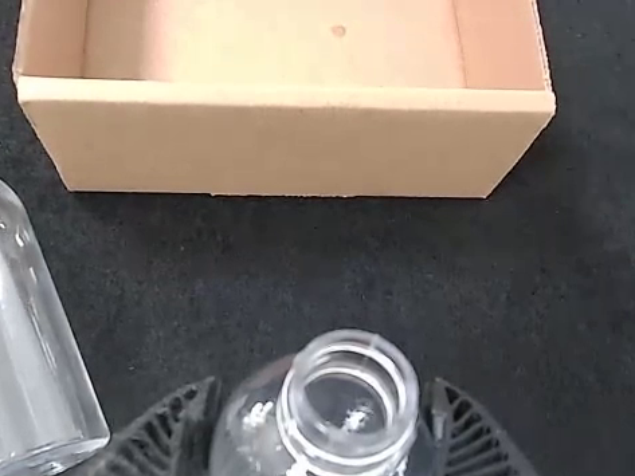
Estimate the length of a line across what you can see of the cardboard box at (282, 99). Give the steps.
Real size ≈ 15.0 cm
Opposite edges: (18, 99), (555, 99)
Size in pixels = 555 - 18 = 537 px
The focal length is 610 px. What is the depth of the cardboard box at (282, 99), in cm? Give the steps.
Depth = focal length × real size / size in pixels = 610 × 15.0 / 537 = 17.0 cm
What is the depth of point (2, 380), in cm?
16.6
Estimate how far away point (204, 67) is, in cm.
24.7
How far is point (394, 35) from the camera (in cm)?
25.9
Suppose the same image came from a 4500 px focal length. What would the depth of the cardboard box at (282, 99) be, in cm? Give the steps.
Depth = focal length × real size / size in pixels = 4500 × 15.0 / 537 = 125.7 cm
